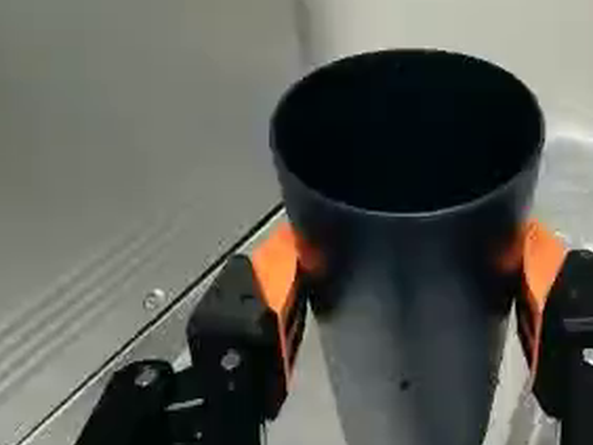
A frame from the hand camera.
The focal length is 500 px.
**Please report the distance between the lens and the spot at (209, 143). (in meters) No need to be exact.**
The spot at (209, 143) sits about 0.34 metres away.

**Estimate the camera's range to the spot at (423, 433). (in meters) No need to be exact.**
That's 0.18 metres.

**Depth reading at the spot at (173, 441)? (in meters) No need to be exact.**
That's 0.13 metres.

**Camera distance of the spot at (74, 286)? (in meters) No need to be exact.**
0.30 metres or so.

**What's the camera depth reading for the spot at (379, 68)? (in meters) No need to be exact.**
Roughly 0.17 metres.

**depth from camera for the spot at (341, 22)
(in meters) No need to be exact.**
It's roughly 0.42 metres from the lens.

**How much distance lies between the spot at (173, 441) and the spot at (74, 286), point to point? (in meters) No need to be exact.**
0.19 metres

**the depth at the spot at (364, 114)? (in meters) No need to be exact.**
Somewhere near 0.18 metres.

